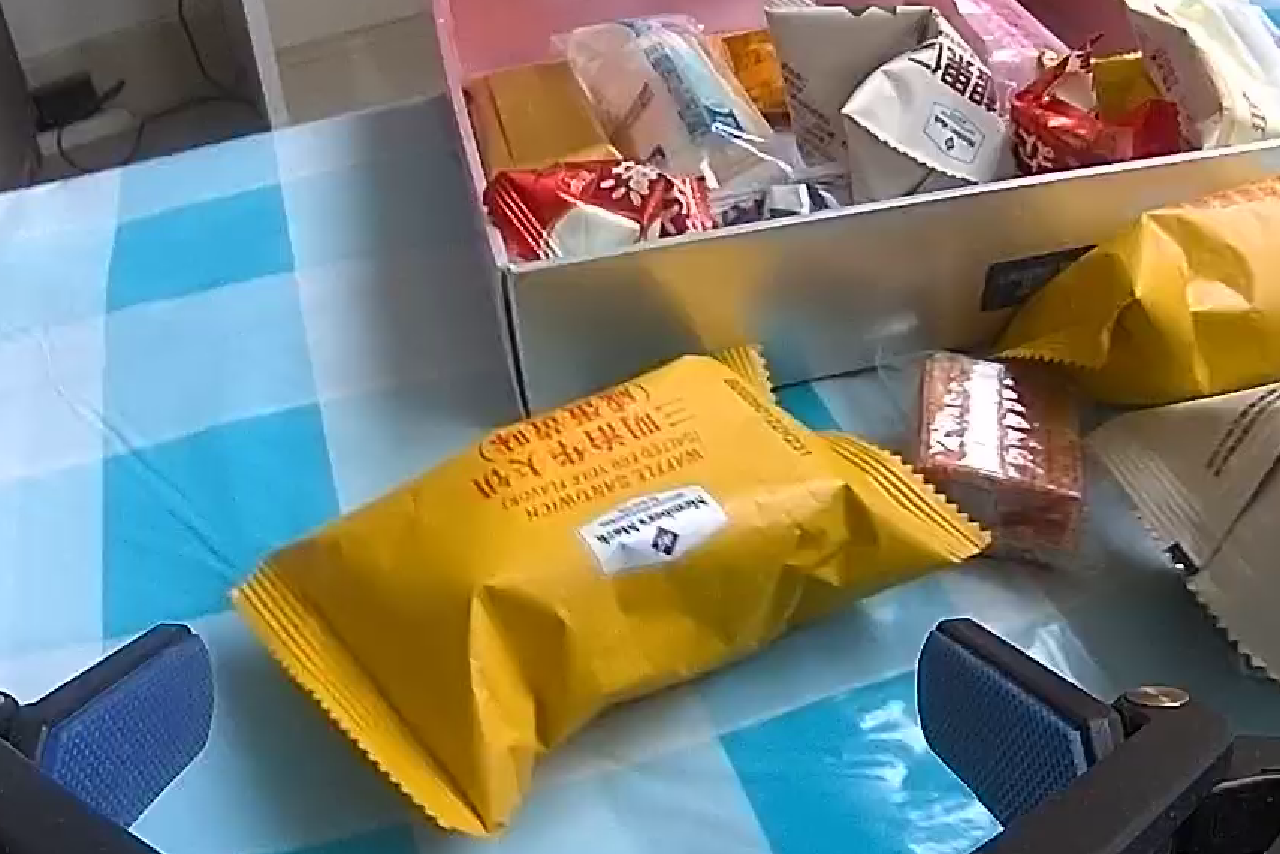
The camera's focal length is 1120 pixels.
Of the box located at (845, 292) and the pale yellow snack packet located at (628, 542), which has the smaller depth?
the pale yellow snack packet
what is distance of the red packet located at (562, 211) to the camera
(in inches)
roughly 9.2 in
What is the length of the red packet located at (562, 211) at its widest or tallest, whichever is longer? (in inches)
roughly 1.9 in
